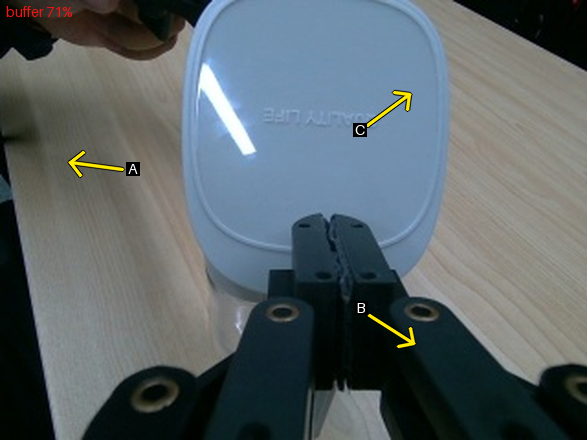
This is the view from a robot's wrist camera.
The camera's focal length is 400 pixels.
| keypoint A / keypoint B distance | 30 cm |
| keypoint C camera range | 13 cm |
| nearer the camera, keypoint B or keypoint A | Keypoint B |
